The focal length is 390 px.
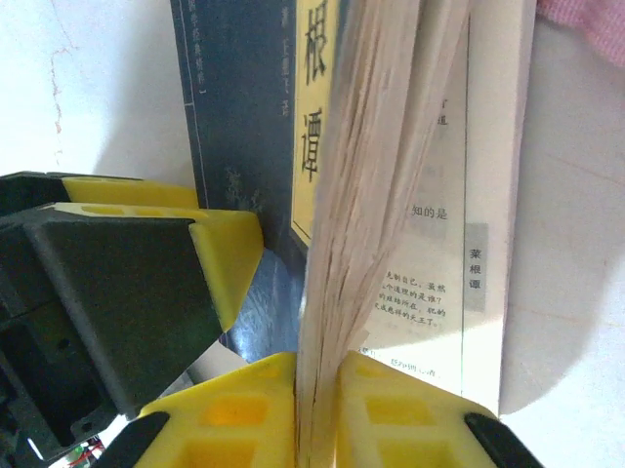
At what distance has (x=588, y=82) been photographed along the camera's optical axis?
0.097 meters

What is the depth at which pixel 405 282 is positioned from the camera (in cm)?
14.0

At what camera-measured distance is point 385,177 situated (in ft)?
0.252

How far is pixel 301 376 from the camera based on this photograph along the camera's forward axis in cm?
7.6

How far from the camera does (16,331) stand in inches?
3.55

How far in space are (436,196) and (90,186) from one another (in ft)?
0.452

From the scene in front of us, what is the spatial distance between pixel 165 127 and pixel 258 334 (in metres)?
0.110

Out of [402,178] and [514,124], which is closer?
[402,178]

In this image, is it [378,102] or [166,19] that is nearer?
[378,102]

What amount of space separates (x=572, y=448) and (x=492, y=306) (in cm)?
5.3

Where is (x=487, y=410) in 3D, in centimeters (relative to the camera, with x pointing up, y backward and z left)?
(-3.1, -6.6, -3.1)

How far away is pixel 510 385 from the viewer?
130 millimetres

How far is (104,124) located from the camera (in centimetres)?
21.5

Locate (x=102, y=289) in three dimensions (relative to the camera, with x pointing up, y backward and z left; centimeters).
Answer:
(-1.3, -9.3, 5.1)

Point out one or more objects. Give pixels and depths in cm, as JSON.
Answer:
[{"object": "dark blue book", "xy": [244, 146], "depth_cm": 14.3}]

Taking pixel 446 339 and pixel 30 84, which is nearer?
pixel 446 339

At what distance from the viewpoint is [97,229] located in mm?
91

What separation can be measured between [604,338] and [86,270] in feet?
0.466
